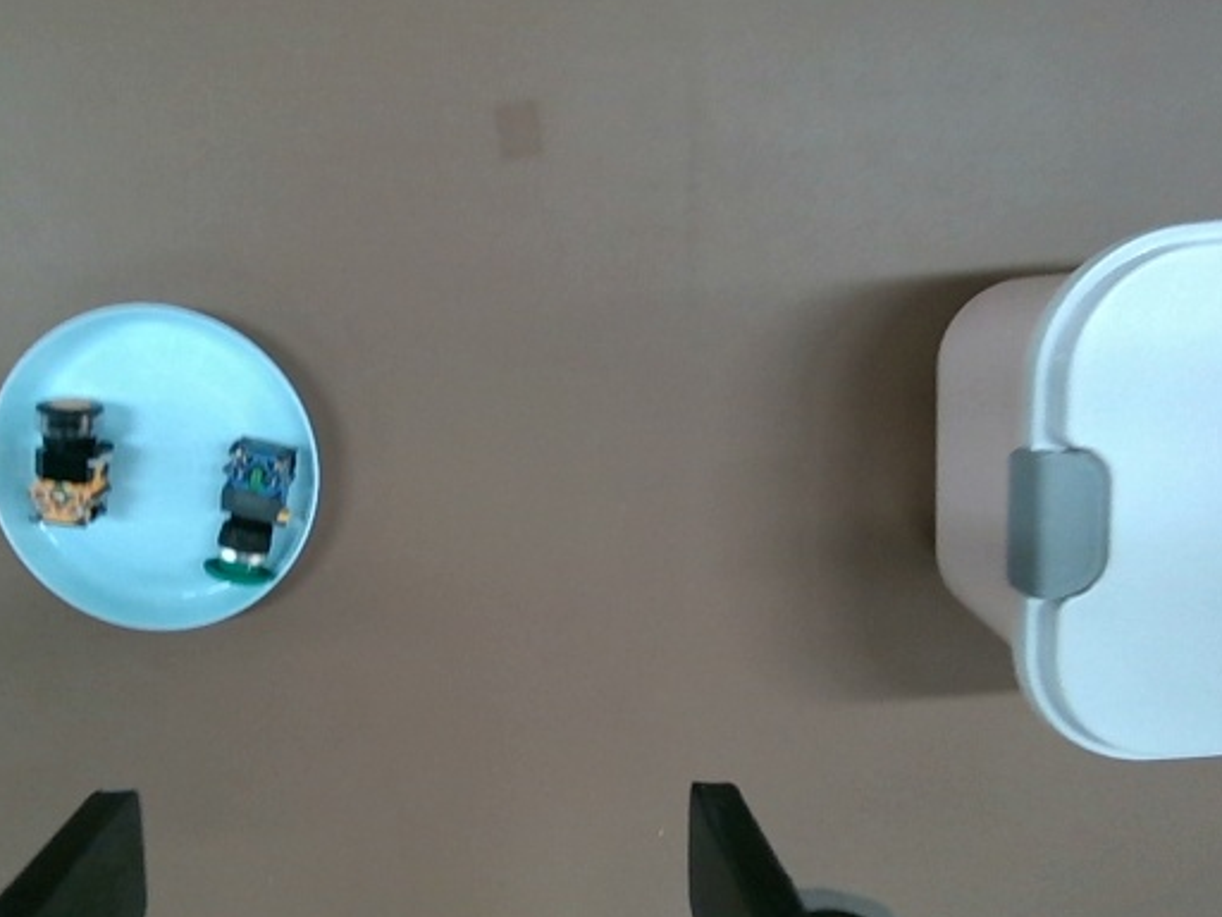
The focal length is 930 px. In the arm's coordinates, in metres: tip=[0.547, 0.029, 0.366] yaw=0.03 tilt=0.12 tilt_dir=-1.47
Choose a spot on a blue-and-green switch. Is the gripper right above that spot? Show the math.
Blue-and-green switch: pixel (256, 505)
Spot straight below the gripper: (456, 431)
Error right in the image ≈ -0.109 m
Error up in the image ≈ -0.032 m
Image right, in the arm's axes = (cos(yaw), sin(yaw)) = (cos(0.03), sin(0.03)) = (1.000, 0.030)
Image up, in the arm's axes = (-sin(yaw), cos(yaw)) = (-0.030, 1.000)
Move = error right · image right + error up · image up = -0.109 · (1.000, 0.030) + (-0.032) · (-0.030, 1.000) = (-0.108, -0.035) m
Target = tip + move = (0.547, 0.029) + (-0.108, -0.035) = (0.439, -0.006) m
Distance to move = √((-0.108)² + (-0.035)²) = 0.114 m
Lined up (within 0.02 m)? 0.114 ≥ 0.02, so no
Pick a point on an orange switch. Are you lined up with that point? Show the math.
Orange switch: pixel (70, 466)
Spot straight below the gripper: (456, 431)
Error right in the image ≈ -0.207 m
Error up in the image ≈ -0.008 m
Image right, in the arm's axes = (cos(yaw), sin(yaw)) = (cos(0.03), sin(0.03)) = (1.000, 0.030)
Image up, in the arm's axes = (-sin(yaw), cos(yaw)) = (-0.030, 1.000)
Move = error right · image right + error up · image up = -0.207 · (1.000, 0.030) + (-0.008) · (-0.030, 1.000) = (-0.207, -0.014) m
Target = tip + move = (0.547, 0.029) + (-0.207, -0.014) = (0.340, 0.015) m
Distance to move = √((-0.207)² + (-0.014)²) = 0.207 m
Lined up (within 0.02 m)? 0.207 ≥ 0.02, so no
